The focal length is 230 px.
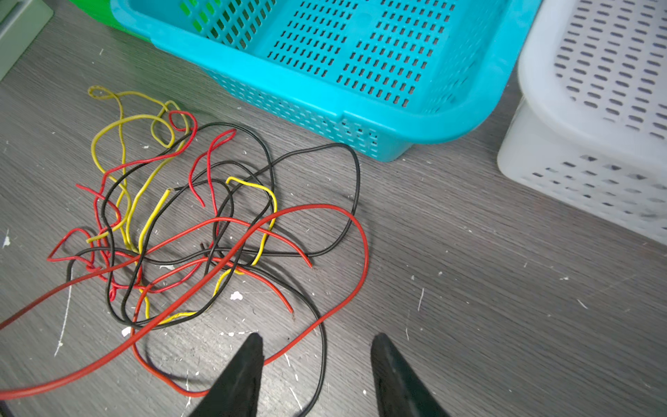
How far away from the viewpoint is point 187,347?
19.6cm

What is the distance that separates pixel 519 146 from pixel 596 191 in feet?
0.162

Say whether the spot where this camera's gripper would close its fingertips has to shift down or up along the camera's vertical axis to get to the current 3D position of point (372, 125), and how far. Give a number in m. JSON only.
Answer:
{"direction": "up", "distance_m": 0.087}

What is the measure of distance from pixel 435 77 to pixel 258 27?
7.58 inches

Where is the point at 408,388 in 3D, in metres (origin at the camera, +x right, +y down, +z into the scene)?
(0.024, 0.046, 0.064)

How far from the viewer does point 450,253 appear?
18.5 centimetres

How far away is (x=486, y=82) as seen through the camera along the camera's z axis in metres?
0.101

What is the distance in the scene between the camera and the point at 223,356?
190 millimetres

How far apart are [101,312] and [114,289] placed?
0.025 meters

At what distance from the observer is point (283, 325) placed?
0.189m

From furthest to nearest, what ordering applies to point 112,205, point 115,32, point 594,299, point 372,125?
point 115,32 > point 112,205 > point 594,299 > point 372,125

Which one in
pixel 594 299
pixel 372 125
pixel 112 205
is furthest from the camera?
pixel 112 205

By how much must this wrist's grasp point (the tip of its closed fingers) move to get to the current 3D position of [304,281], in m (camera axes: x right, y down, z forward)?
(-0.015, 0.005, 0.101)

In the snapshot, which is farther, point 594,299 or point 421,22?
point 421,22

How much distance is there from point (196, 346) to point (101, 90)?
12.40 inches

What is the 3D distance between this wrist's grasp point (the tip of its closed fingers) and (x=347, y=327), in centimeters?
9.5

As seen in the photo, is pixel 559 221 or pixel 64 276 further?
pixel 64 276

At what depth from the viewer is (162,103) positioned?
266 millimetres

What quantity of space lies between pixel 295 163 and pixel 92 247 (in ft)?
0.665

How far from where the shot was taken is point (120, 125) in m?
0.270

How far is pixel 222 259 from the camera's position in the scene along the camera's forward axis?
0.648 feet

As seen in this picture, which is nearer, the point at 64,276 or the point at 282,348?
the point at 282,348

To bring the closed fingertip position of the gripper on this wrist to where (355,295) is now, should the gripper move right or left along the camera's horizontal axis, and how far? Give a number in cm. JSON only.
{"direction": "right", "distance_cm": 2.7}

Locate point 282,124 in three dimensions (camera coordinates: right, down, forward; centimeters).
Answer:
(-4.0, -8.2, 23.9)

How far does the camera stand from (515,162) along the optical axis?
165mm

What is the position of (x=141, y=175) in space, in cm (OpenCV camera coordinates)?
(-19.2, -3.5, 25.0)

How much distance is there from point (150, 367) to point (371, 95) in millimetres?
298
